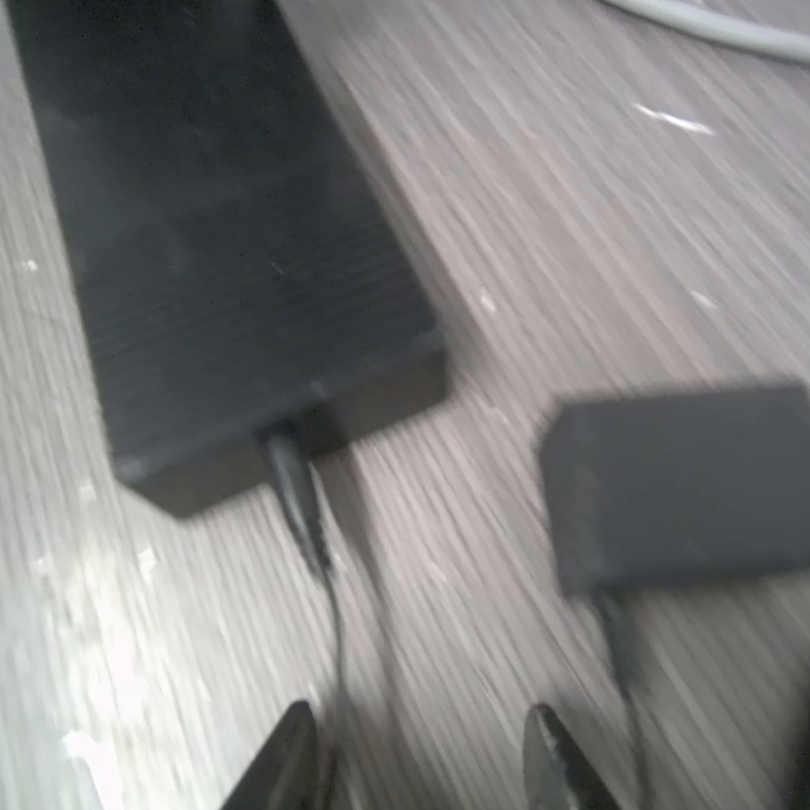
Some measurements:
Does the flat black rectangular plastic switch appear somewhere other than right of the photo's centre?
yes
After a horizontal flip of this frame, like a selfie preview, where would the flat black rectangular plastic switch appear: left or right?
right
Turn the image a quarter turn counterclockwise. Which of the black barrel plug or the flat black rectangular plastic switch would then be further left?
the flat black rectangular plastic switch
